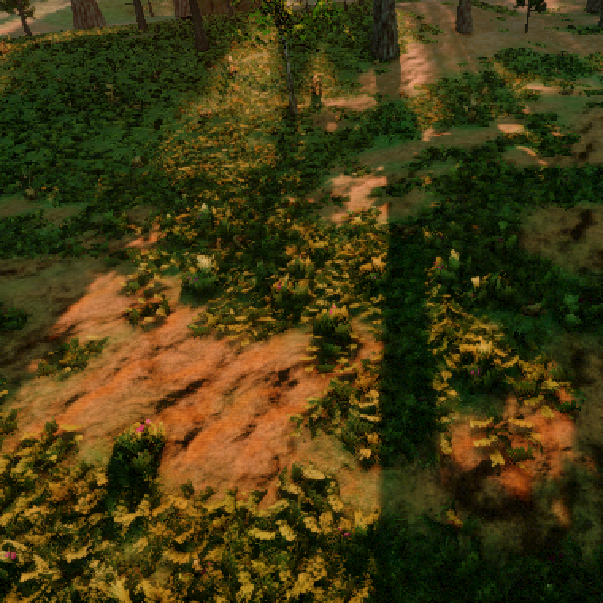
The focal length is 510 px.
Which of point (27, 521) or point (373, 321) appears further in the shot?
point (373, 321)

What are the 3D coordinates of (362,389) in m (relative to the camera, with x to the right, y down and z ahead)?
(0.88, 1.21, 7.08)

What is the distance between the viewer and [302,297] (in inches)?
350

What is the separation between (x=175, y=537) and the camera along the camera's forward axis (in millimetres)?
5799

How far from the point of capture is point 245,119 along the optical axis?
17817mm

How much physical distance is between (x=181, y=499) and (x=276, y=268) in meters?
4.97

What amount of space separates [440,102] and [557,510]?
51.5 ft

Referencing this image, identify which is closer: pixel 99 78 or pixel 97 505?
pixel 97 505

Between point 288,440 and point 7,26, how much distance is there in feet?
147

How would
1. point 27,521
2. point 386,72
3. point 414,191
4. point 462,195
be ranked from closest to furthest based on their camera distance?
point 27,521 → point 462,195 → point 414,191 → point 386,72

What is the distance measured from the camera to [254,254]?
10.6 meters

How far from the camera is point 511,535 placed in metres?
5.18

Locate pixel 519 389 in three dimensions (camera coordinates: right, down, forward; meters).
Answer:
(2.90, 1.16, 6.53)

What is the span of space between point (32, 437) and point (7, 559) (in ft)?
6.01

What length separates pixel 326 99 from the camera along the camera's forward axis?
18.8 meters

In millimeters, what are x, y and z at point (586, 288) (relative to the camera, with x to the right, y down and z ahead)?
(4664, -222, 7859)

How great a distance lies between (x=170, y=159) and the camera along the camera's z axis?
16305mm

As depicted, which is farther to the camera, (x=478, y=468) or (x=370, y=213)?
(x=370, y=213)

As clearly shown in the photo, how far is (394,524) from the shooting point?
5.41 m

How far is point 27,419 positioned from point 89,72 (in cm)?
1884

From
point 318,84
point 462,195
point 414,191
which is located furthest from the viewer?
point 318,84

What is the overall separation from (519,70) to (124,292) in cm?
1850

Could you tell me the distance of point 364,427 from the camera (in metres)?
6.44
